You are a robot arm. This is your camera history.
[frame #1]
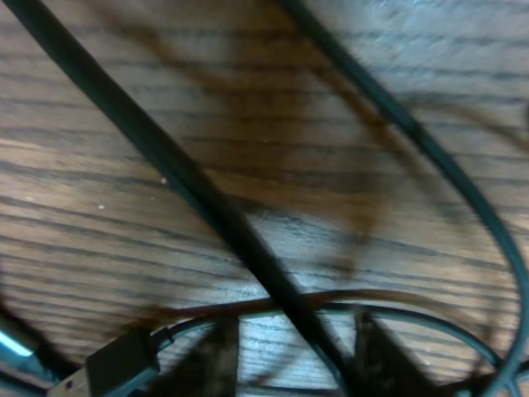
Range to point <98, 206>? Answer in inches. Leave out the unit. 4.1
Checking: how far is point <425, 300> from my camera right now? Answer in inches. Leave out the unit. 4.2
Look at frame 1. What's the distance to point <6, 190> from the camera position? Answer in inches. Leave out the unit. 4.1
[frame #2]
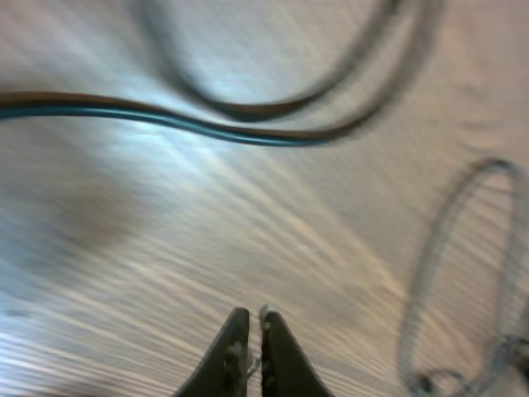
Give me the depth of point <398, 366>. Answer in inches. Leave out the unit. 12.0
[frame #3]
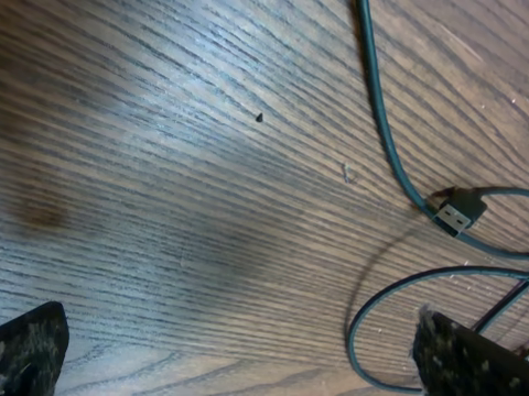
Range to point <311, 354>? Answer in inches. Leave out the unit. 7.0
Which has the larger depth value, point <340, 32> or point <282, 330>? point <282, 330>
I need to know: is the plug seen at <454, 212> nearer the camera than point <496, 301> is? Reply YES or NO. YES.
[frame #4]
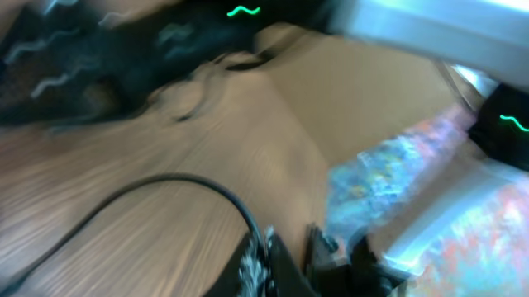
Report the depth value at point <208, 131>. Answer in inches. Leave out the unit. 18.6
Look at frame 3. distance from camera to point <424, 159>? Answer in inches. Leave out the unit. 6.5
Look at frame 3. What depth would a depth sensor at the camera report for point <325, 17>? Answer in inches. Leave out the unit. 4.9
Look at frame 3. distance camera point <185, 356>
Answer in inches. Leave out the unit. 5.9
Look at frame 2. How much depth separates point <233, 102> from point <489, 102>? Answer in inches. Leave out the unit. 3.7
